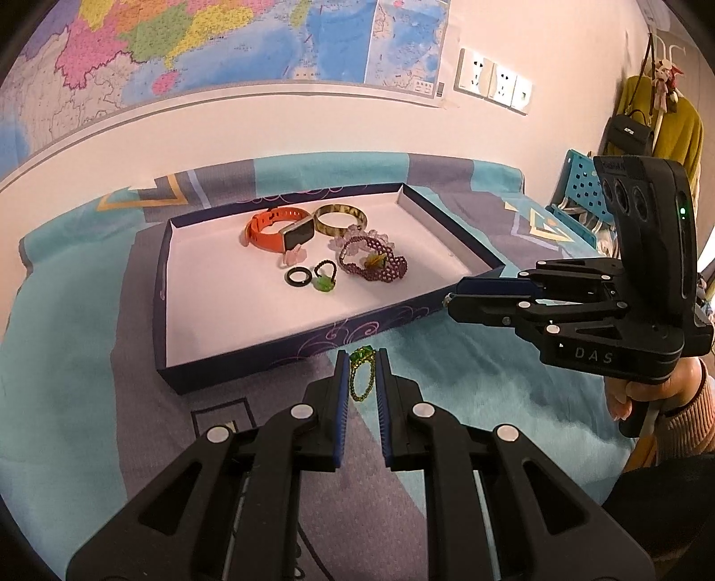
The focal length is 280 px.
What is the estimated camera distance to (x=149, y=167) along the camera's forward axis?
0.860 feet

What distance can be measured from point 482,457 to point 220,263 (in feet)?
0.825

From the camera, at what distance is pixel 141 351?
15.6 centimetres

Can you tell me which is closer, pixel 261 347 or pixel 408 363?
pixel 261 347

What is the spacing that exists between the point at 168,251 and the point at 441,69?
48.0 cm

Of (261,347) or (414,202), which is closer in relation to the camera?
(261,347)

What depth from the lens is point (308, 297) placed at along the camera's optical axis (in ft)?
0.724

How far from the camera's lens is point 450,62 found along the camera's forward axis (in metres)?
0.334

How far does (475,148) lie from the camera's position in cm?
48.7

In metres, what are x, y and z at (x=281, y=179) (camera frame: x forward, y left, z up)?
(0.354, 0.110, 0.153)

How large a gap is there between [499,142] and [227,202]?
0.569 meters

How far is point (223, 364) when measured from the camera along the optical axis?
0.472 ft

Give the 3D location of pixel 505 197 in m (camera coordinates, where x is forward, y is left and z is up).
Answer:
(0.475, -0.292, 0.182)

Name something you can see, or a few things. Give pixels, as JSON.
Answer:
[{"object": "green stone", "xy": [361, 374]}]

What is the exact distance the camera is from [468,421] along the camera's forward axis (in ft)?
0.527

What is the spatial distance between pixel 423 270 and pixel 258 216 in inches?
7.08

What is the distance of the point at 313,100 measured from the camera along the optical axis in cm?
31.3

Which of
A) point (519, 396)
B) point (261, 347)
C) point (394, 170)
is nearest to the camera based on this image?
point (261, 347)
